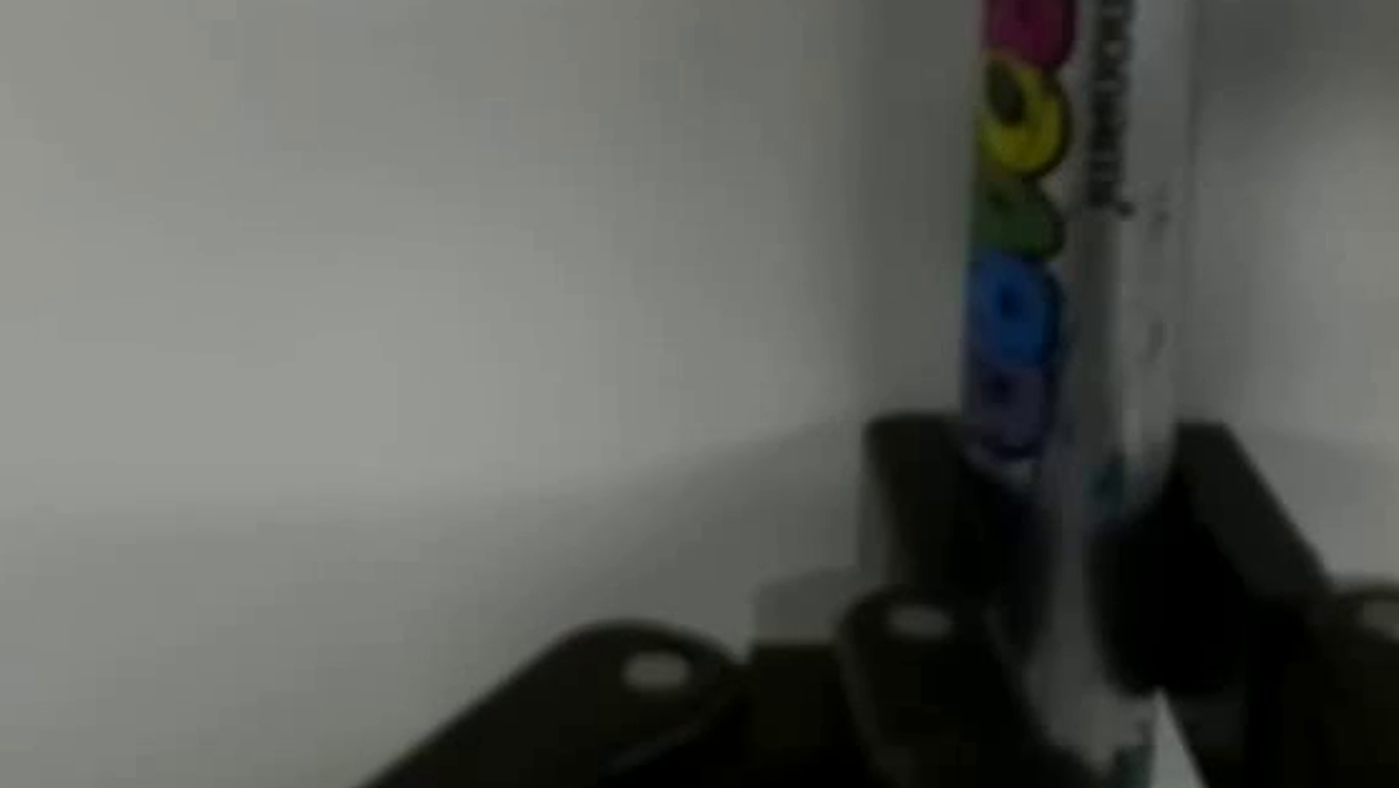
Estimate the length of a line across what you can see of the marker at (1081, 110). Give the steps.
Physical size ≈ 1.8 cm
Edges: (976, 103), (1200, 118)
Apparent size = sqrt((1200 - 976)^2 + (118 - 103)^2) = 225 px
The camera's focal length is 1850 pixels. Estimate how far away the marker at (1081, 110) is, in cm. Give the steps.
Distance from the camera = focal length * physical size / apparent size = 1850 * 1.8 / 225 = 14.8 cm
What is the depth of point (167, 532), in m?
0.175
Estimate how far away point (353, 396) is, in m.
0.170
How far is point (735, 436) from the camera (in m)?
0.171
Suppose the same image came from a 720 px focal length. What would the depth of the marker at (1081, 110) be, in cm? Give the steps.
Distance from the camera = focal length * physical size / apparent size = 720 * 1.8 / 225 = 5.8 cm
